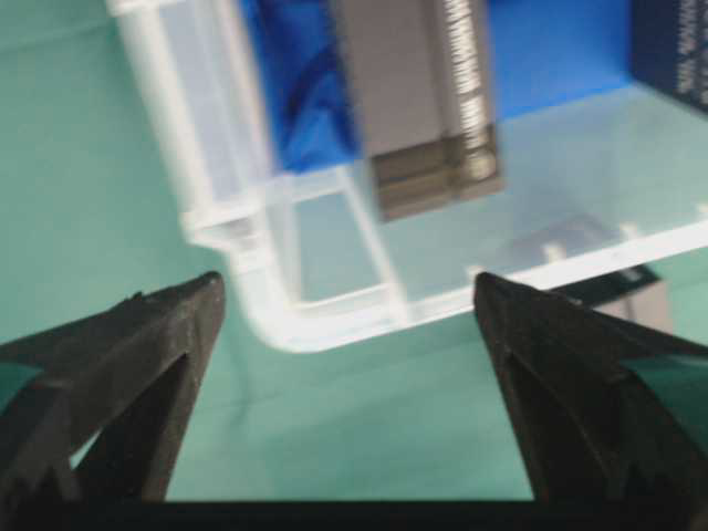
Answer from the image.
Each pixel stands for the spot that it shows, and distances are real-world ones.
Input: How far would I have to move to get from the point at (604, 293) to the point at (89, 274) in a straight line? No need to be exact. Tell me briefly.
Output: Around 29 centimetres, point to point.
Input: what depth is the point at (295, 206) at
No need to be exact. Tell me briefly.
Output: 35 centimetres, roughly.
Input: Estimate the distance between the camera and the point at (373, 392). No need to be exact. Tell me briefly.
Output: Maybe 47 centimetres.
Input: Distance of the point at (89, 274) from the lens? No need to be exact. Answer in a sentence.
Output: I'd say 41 centimetres.
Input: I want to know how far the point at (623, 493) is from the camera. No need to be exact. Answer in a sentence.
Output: It's 9 centimetres away.
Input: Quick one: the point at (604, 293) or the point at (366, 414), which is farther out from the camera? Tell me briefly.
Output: The point at (366, 414).
